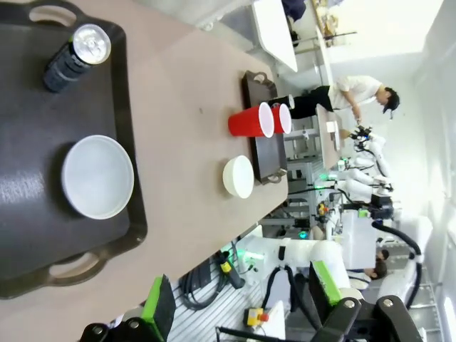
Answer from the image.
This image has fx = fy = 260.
In the real world, the longest dimension of the red plastic cup at [254, 121] is about 5.1 inches.
The red plastic cup at [254, 121] is approximately 3.2 inches in width.
The direct distance between the tray at [45, 234] and the white bowl at [97, 171] works out to 4.9 inches.
